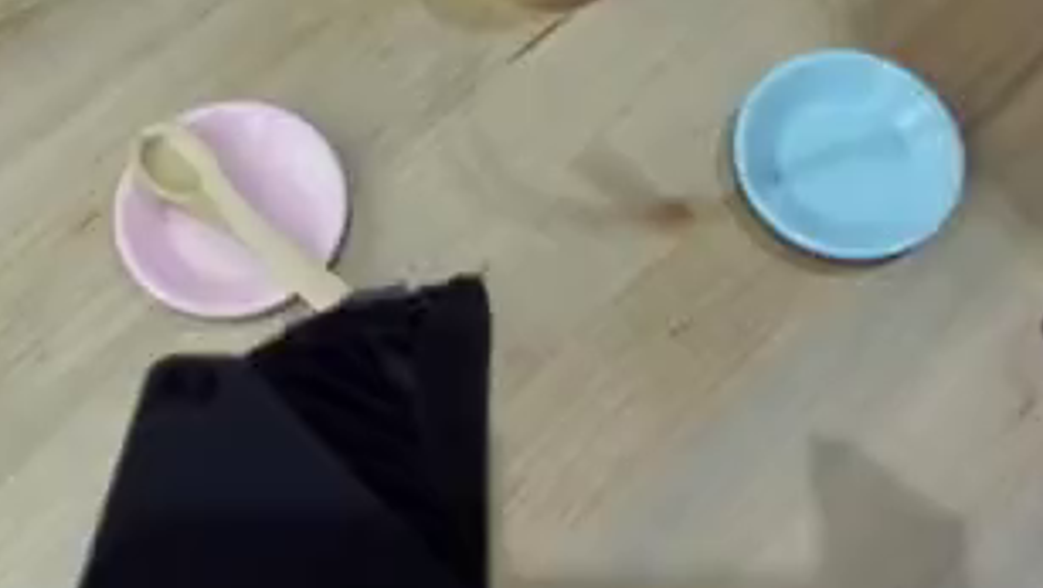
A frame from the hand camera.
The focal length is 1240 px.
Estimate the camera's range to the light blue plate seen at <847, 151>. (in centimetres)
43.7 centimetres
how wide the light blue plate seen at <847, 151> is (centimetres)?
7.9 centimetres
